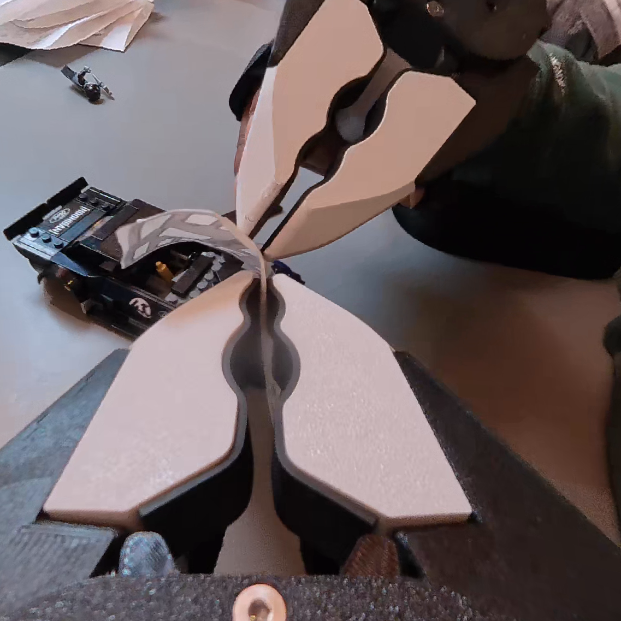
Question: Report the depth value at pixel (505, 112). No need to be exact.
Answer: approx. 17 cm

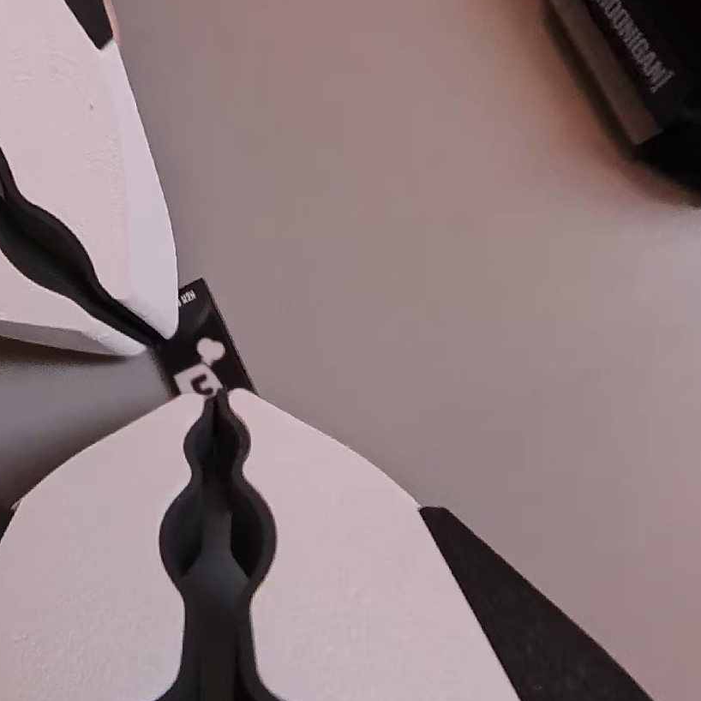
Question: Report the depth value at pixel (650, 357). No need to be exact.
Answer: approx. 14 cm

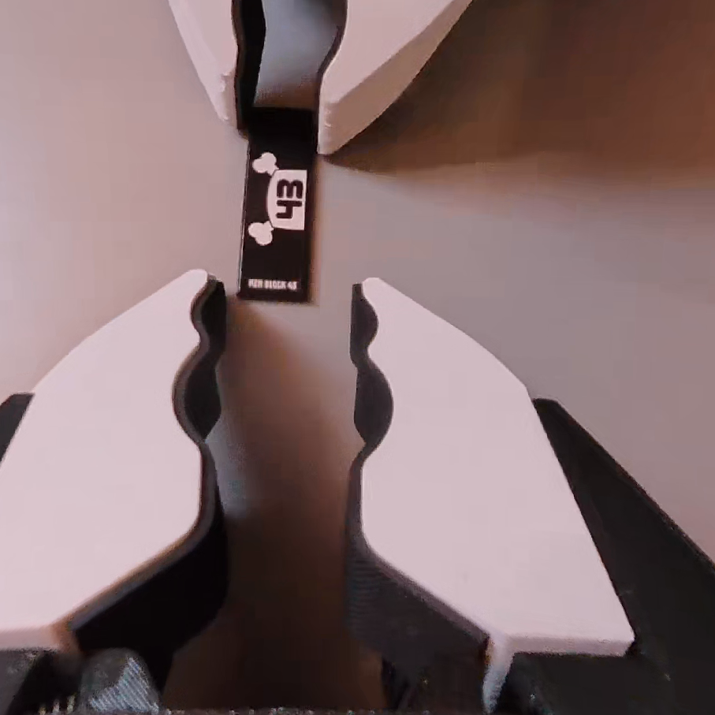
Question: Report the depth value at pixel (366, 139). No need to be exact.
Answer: approx. 16 cm

